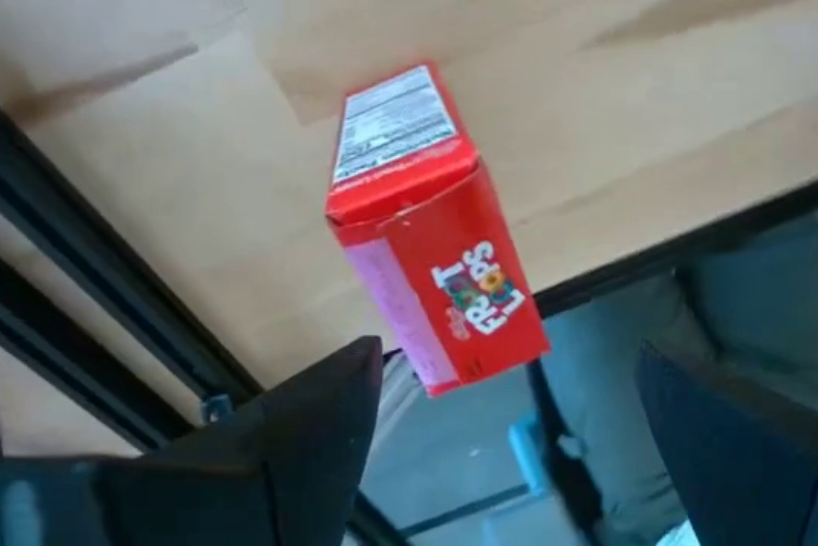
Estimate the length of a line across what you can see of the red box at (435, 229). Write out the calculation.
True size ≈ 4.1 cm
Opposite edges: (355, 267), (497, 201)
Apparent size = √((497 - 355)² + (267 - 201)²) = 157 px
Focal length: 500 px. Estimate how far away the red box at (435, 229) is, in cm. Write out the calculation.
Depth = focal length · true size / apparent size = 500 · 4.1 / 157 = 13.1 cm
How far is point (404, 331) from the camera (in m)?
0.143
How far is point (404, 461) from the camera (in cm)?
36.3
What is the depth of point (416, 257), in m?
0.131
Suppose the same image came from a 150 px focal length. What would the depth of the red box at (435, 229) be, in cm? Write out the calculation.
Depth = focal length · true size / apparent size = 150 · 4.1 / 157 = 3.9 cm
